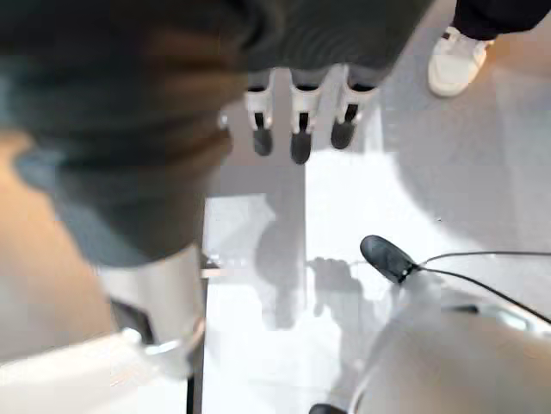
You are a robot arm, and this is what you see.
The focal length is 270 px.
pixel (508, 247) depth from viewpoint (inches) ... 21.0
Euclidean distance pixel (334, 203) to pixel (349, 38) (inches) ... 23.3
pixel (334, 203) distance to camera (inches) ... 25.3
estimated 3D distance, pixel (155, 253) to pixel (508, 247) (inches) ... 27.3
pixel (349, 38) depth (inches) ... 2.8
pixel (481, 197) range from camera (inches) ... 21.9
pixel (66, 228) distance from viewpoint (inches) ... 2.5
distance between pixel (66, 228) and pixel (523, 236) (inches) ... 28.5
